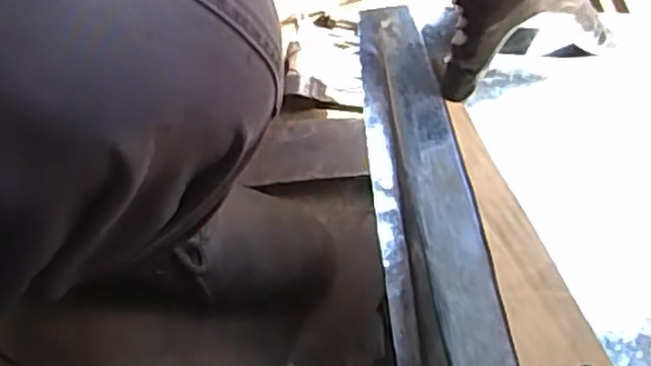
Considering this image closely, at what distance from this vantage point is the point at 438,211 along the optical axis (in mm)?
459

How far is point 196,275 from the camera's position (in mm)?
604

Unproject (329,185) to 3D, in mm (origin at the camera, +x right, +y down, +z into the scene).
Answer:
(4, 3, 732)

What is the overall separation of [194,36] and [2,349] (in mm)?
557

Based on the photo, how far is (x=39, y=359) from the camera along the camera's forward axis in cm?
66.2

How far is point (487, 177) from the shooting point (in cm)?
46.1

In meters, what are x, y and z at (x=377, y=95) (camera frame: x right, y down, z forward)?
(0.036, -0.060, 0.497)

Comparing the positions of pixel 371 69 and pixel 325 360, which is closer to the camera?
pixel 371 69

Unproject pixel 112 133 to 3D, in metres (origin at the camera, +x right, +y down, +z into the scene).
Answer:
(-0.065, -0.015, 0.216)

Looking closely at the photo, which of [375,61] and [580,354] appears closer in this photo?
[580,354]

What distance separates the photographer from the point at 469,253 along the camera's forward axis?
0.445 meters

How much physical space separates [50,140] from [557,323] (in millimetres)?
325

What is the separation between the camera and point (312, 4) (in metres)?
0.758

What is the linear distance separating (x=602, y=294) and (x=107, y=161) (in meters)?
0.520

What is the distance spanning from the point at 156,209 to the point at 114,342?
17.37 inches

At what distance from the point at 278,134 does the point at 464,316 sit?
336 mm

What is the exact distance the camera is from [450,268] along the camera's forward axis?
445 mm

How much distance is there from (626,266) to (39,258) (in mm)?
538

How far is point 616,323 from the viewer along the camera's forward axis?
610 millimetres

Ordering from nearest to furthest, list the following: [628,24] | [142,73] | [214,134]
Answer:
[142,73] < [214,134] < [628,24]

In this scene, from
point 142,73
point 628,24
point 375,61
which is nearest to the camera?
point 142,73

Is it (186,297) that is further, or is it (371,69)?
(186,297)

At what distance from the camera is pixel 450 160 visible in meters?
0.466
